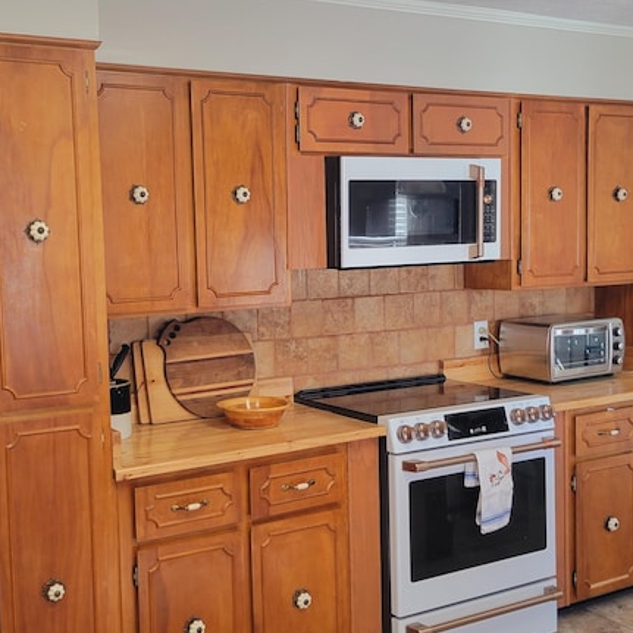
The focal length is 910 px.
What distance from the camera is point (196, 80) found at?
3.04 m

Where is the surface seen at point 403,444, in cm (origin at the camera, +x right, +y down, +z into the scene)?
(30, 44, 317)

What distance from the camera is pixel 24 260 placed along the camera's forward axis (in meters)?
2.49

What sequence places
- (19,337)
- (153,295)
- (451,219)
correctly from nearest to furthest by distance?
(19,337), (153,295), (451,219)

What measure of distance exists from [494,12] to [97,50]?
1708 mm

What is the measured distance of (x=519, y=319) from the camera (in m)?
4.24

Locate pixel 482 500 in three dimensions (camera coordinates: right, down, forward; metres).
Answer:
(0.59, 0.65, 3.29)

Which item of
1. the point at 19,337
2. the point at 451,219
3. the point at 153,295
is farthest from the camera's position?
the point at 451,219

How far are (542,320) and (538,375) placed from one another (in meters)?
0.25

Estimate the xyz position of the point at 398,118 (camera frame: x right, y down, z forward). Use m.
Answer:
(0.31, -0.75, 3.49)

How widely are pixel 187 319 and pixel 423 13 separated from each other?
4.88ft

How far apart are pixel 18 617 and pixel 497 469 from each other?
67.7 inches

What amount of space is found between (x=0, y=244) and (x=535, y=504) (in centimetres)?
221

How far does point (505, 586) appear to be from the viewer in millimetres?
3434

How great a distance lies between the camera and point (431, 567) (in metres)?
3.25

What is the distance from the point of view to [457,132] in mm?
3658

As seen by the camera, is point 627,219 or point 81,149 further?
point 627,219

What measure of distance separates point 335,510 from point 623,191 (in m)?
2.08

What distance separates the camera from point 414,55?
140 inches

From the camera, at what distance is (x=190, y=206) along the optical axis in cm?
306

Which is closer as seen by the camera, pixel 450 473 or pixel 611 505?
pixel 450 473

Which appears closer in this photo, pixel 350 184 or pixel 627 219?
pixel 350 184

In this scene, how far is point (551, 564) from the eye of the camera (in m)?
3.57
